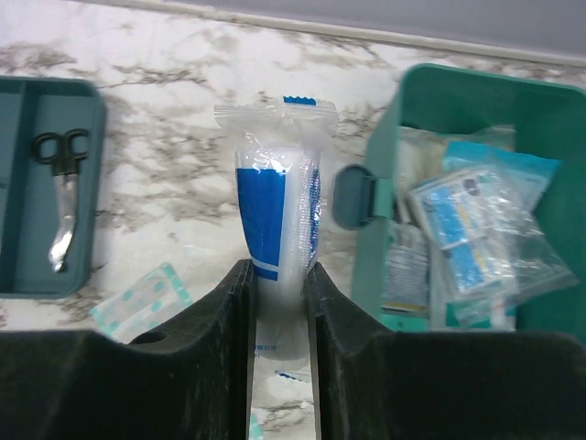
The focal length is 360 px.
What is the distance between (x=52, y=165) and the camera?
363 mm

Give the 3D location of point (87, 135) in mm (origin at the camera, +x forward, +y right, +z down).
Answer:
(369, -216, -91)

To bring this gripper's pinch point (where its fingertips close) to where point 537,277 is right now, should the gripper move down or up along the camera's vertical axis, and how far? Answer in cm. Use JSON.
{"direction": "down", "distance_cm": 2.3}

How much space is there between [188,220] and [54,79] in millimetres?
195

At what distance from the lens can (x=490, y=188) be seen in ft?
0.957

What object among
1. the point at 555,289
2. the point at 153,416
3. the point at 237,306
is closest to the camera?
the point at 153,416

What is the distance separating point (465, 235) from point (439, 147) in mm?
81

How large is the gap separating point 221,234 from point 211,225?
1.3cm

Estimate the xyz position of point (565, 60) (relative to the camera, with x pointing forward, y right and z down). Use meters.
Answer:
(0.415, 0.316, -0.189)

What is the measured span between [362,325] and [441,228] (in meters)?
0.237

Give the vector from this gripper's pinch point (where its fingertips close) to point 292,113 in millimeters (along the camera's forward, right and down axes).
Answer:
(7, 4, -67)

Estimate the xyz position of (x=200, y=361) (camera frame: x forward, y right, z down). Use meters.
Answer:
(0.063, -0.017, 0.025)

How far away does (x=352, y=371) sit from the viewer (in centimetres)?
4.6

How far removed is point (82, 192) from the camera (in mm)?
363

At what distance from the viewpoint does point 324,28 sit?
408 mm

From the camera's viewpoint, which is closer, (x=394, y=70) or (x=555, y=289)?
(x=555, y=289)

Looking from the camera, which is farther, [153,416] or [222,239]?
[222,239]

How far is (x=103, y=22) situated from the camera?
396 millimetres

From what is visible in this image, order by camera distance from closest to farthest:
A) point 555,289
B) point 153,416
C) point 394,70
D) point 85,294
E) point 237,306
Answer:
point 153,416
point 237,306
point 555,289
point 85,294
point 394,70

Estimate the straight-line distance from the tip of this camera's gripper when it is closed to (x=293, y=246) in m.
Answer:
0.016

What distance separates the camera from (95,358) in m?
0.037

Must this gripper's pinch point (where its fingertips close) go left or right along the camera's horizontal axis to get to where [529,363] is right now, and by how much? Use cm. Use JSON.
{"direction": "right", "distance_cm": 2.6}

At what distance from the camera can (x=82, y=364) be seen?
0.115 ft

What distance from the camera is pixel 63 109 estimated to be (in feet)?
1.232

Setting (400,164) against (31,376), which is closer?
(31,376)

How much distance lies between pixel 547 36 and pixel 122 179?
494 mm

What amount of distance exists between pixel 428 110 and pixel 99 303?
365 mm
